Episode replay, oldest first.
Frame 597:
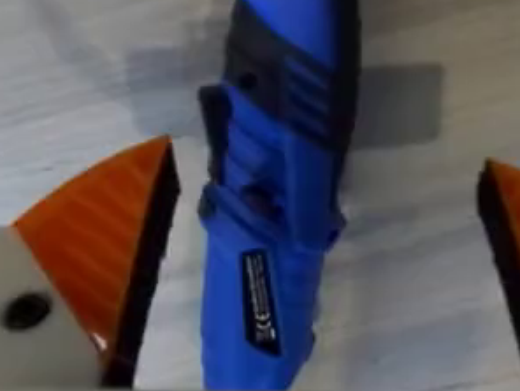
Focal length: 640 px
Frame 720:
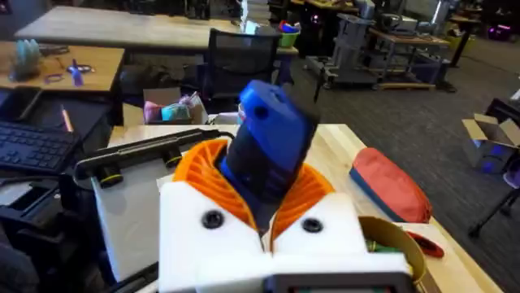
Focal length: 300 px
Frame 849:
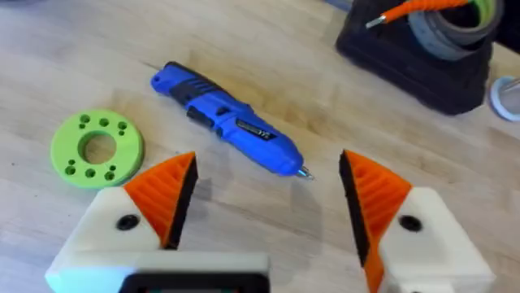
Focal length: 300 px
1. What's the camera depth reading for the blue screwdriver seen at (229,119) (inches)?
About 13.7 inches from the camera.
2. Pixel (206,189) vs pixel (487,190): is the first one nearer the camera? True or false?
True.
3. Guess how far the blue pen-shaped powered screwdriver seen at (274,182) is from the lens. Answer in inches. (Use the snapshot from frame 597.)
It's about 8.9 inches away.
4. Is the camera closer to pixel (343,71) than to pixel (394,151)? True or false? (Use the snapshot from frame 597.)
True.
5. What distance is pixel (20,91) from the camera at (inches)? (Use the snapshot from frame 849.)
The camera is 13.2 inches from pixel (20,91).
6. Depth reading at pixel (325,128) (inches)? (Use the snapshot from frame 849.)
It's 16.6 inches away.
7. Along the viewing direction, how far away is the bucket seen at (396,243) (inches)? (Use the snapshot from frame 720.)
It's roughly 21.0 inches from the lens.
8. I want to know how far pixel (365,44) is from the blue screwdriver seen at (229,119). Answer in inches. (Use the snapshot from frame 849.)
8.9 inches or so.
